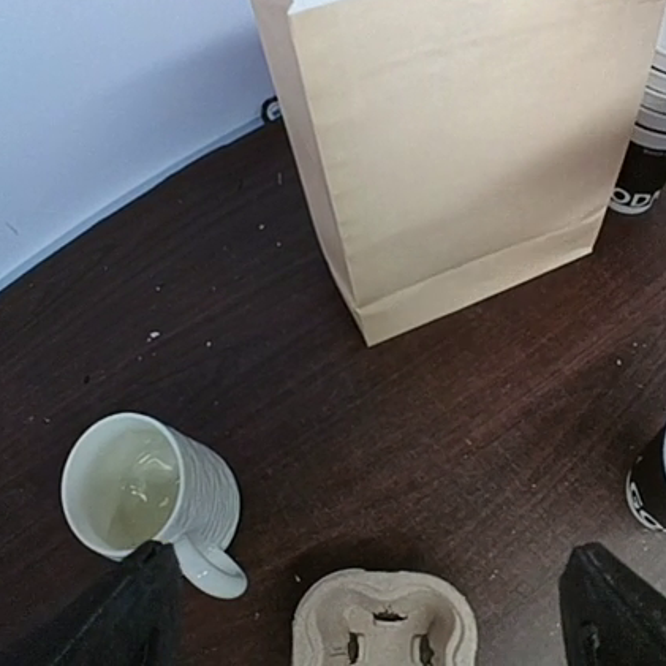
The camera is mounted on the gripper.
1. L/R offset to the white mug near 147,484 from the tips (inches)?
My estimate is 6.4 inches to the left.
2. Depth to the white mug near 147,484, please. (Unit: inches)
Approximately 13.7 inches.
